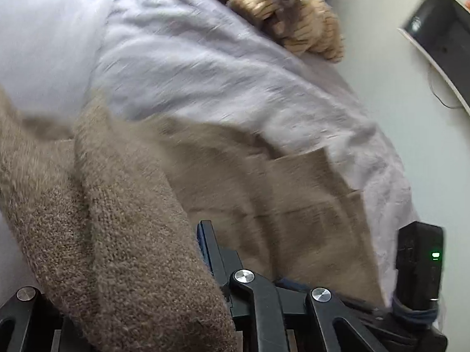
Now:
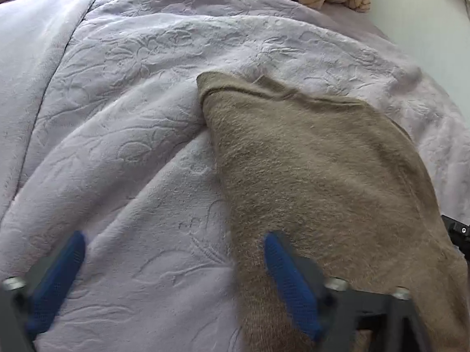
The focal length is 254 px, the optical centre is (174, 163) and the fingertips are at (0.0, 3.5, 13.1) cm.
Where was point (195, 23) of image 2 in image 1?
[216, 61]
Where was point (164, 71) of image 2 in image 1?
[196, 102]
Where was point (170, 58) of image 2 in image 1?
[201, 91]
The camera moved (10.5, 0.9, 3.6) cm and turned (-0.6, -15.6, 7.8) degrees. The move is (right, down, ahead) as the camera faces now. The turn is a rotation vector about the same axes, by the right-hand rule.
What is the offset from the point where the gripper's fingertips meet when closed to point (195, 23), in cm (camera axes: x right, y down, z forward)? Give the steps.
Match in image 1: (216, 61)
Lens distortion: large, but it has little effect on this depth
With the camera's turn undone = (216, 61) rotated by (0.6, 15.6, -7.8) degrees = (276, 39)
Parallax in x = 276 - 195 = 81 px
Pixels from centre = 276 - 174 = 102 px
Depth = (focal length * move right - pixels from centre * move ahead) / parallax = (254 * 10.5 - 102 * 3.6) / 81 = (2667 - 367.2) / 81 = 2299.8 / 81 = 28.4 cm
Right of the camera: about 2.6 cm
Down from the camera: about -17.7 cm
Offset = (right, down, depth) - fingertips = (2.6, -17.7, 28.4) - (0.0, 3.5, 13.1) = (2.6, -21.2, 15.3) cm
Between the fingers? no
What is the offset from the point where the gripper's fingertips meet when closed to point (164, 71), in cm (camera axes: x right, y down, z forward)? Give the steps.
Match in image 1: (196, 102)
Lens distortion: small
With the camera's turn undone = (196, 102) rotated by (0.6, 15.6, -7.8) degrees = (260, 88)
Parallax in x = 260 - 164 = 96 px
Pixels from centre = 260 - 174 = 86 px
Depth = (focal length * move right - pixels from centre * move ahead) / parallax = (254 * 10.5 - 86 * 3.6) / 96 = (2667 - 309.6) / 96 = 2357.4 / 96 = 24.6 cm
Right of the camera: about -0.9 cm
Down from the camera: about -9.3 cm
Offset = (right, down, depth) - fingertips = (-0.9, -9.3, 24.6) - (0.0, 3.5, 13.1) = (-0.9, -12.8, 11.5) cm
Between the fingers? no
